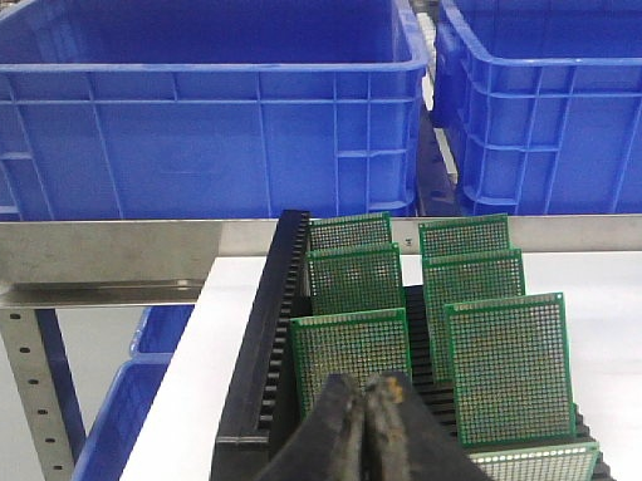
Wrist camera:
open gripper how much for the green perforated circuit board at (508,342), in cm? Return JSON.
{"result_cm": 6}
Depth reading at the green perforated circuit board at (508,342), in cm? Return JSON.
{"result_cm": 32}
